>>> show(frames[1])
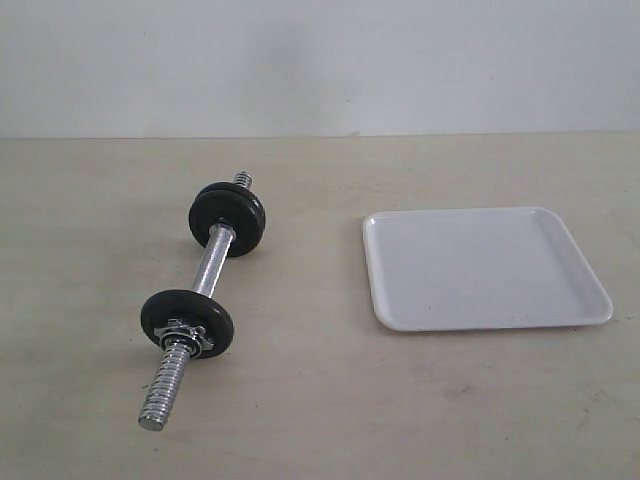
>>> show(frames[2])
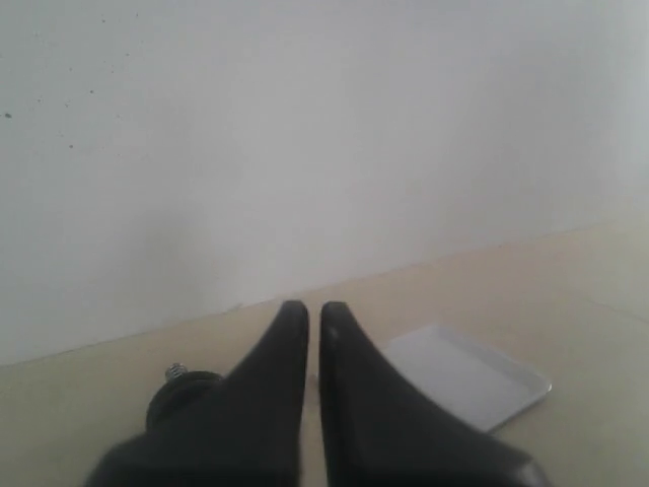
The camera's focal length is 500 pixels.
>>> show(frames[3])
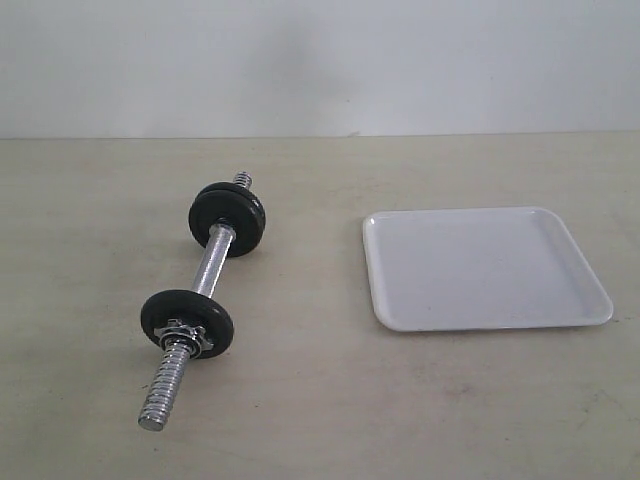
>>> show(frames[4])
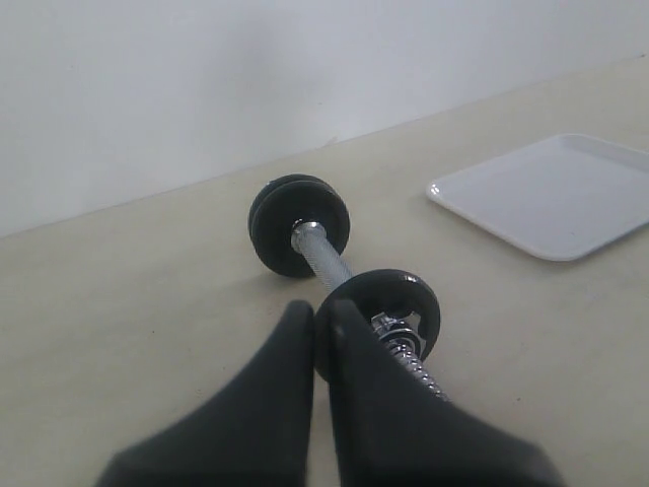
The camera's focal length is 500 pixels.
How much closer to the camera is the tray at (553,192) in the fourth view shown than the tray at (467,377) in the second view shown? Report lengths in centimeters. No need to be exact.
10
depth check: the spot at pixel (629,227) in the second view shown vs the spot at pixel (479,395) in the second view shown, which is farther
spot at pixel (629,227) in the second view shown
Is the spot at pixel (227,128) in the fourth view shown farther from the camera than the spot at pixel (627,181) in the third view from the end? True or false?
False
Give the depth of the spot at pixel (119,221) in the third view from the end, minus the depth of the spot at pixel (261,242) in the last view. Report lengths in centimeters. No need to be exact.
25
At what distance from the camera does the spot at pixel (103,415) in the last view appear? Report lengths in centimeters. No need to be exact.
35
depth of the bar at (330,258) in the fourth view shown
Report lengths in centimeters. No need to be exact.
36
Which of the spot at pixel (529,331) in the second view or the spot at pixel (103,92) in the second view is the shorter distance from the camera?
spot at pixel (103,92) in the second view
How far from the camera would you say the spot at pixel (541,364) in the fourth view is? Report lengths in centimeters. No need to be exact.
35
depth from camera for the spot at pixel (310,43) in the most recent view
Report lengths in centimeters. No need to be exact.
66
